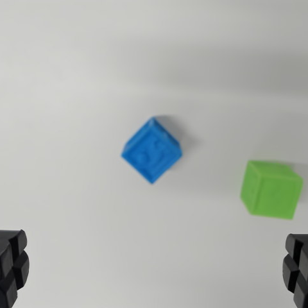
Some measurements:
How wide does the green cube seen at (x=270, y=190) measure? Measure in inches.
3.0 inches

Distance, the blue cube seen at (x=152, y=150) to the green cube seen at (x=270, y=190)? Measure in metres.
0.154 metres

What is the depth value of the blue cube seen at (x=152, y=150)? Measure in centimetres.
39.0 centimetres

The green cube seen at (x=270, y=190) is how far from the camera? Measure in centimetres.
40.1 centimetres

